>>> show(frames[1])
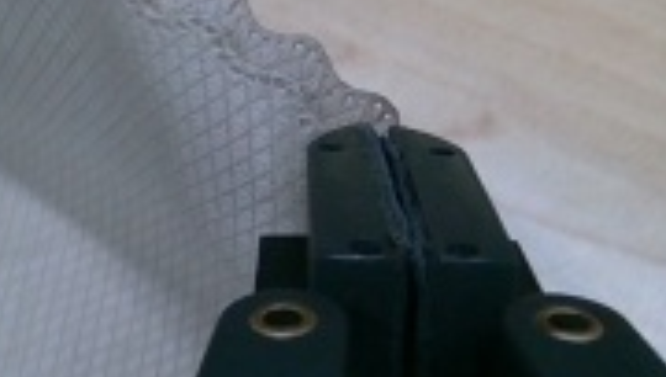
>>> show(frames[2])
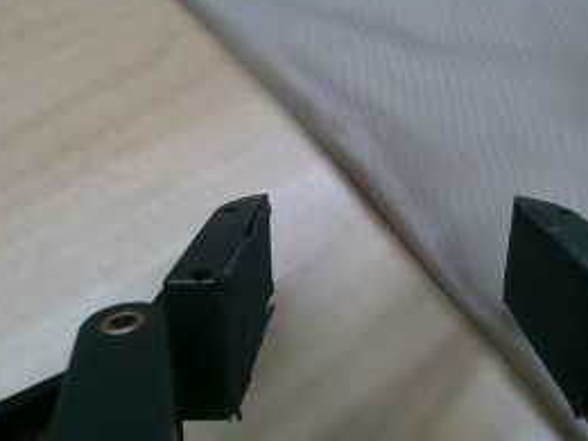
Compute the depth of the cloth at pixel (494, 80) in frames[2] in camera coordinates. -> About 141 mm
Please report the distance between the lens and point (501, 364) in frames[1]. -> About 73 mm
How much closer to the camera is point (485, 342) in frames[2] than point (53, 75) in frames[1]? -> 24 mm
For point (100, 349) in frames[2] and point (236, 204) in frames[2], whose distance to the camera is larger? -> Point (236, 204) in frames[2]
